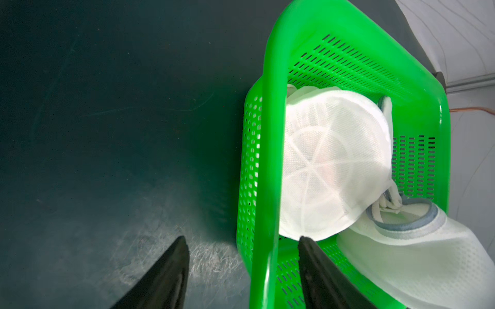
In the end effector's own frame, reaching the green basket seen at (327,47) takes a move of 71 mm right, 93 mm up and 106 mm forward.
